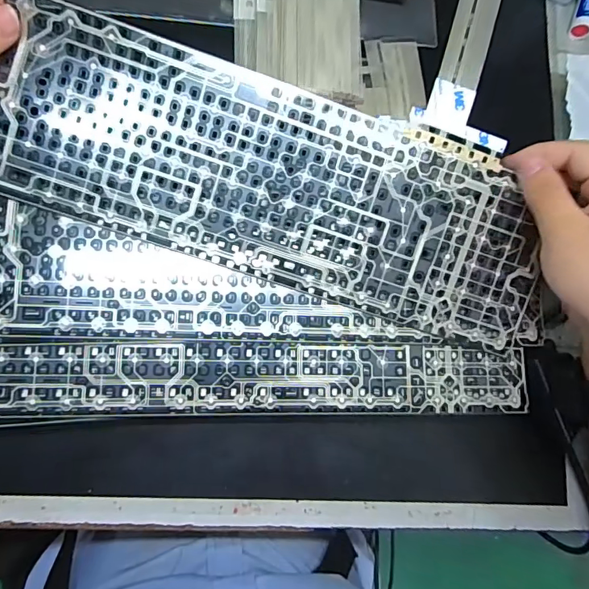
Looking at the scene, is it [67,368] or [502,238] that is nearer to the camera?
[67,368]

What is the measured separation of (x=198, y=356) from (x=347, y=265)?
0.114 m

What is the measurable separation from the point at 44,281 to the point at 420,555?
4.655 ft

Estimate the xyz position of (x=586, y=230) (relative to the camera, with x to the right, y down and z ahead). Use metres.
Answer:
(0.167, -0.036, 0.252)

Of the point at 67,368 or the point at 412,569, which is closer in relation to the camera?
the point at 67,368

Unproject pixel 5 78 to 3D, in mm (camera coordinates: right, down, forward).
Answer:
(-174, -130, 256)

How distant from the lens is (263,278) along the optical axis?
0.284 meters

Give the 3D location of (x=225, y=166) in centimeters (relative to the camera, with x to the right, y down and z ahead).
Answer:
(-4.4, -8.1, 27.4)

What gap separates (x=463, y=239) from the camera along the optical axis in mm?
294

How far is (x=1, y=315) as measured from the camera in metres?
0.253

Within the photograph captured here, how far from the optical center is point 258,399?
0.908 ft

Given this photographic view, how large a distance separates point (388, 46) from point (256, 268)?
0.208 metres

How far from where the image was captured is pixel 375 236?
11.33 inches

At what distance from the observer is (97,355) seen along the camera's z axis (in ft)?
0.859

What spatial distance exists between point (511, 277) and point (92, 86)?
29.8 centimetres

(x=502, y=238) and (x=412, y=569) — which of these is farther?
(x=412, y=569)

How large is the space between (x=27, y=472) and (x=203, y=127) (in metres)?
0.248

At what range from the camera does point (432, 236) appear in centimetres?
29.2

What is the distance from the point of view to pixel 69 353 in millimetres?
259

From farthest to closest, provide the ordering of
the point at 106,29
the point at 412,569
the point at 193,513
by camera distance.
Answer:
the point at 412,569 > the point at 193,513 > the point at 106,29

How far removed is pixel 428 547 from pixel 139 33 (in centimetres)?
147.4

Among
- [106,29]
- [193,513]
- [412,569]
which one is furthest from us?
[412,569]

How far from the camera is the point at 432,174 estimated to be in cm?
28.6
